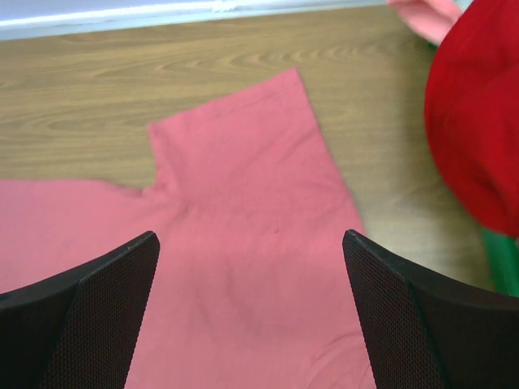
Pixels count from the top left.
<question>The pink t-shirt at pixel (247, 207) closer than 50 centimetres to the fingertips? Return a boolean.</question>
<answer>True</answer>
